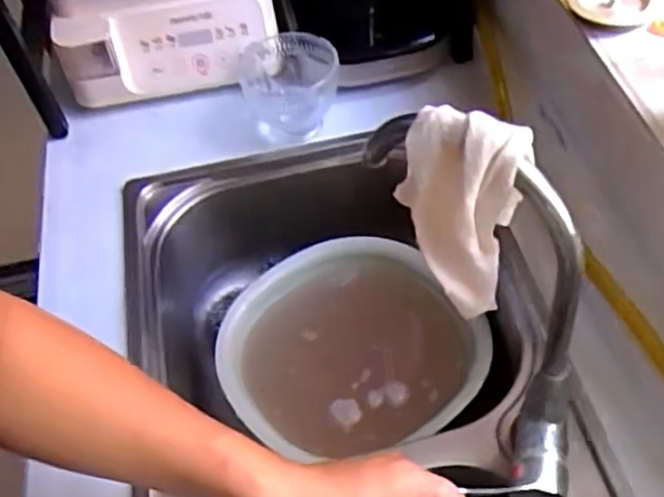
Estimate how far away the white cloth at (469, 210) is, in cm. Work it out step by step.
Edge pixels: (515, 124), (466, 318)
Actual size ≈ 11.9 cm
Size in pixels = sqrt((515 - 466)^2 + (318 - 124)^2) = 200 px
Focal length ≈ 720 px
Distance = focal length * actual size / size in pixels = 720 * 11.9 / 200 = 42.8 cm
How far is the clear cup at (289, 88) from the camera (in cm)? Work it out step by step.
Edge pixels: (289, 32), (289, 144)
Actual size ≈ 12.9 cm
Size in pixels = 144 - 32 = 112 px
Distance = focal length * actual size / size in pixels = 720 * 12.9 / 112 = 82.9 cm
